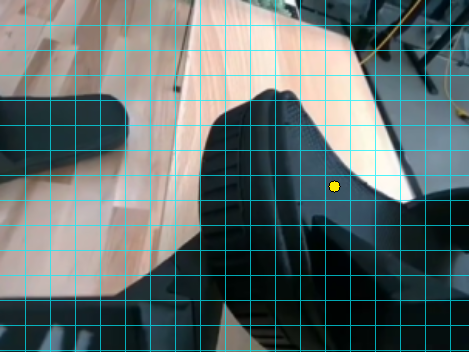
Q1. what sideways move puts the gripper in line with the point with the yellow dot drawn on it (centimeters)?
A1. 2.8 cm to the right

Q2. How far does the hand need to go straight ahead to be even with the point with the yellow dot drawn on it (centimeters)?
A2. ~2.9 cm

